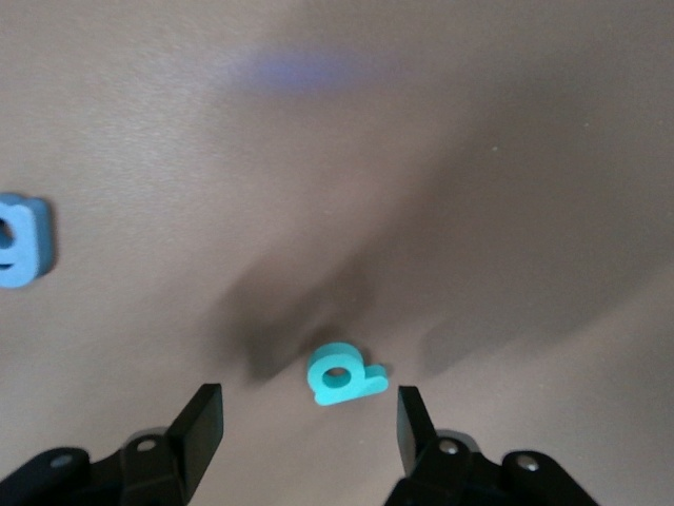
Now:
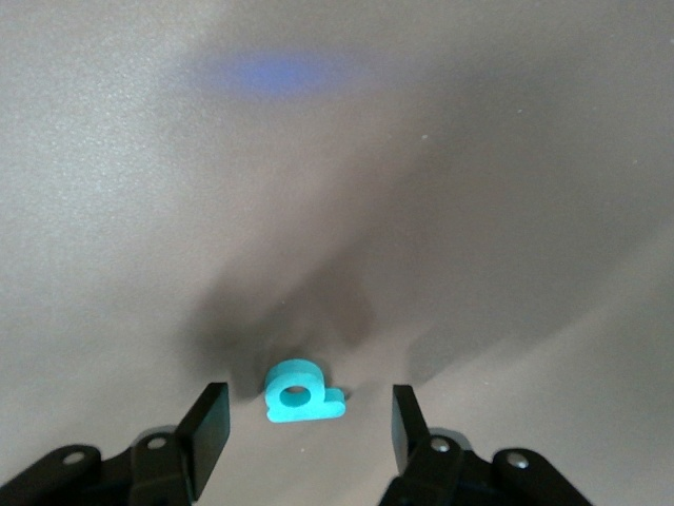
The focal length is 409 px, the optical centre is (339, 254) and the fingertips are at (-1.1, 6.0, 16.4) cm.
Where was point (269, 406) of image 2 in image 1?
[313, 389]
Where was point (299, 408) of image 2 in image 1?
[343, 388]
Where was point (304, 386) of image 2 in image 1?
[344, 367]
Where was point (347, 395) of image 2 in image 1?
[389, 371]
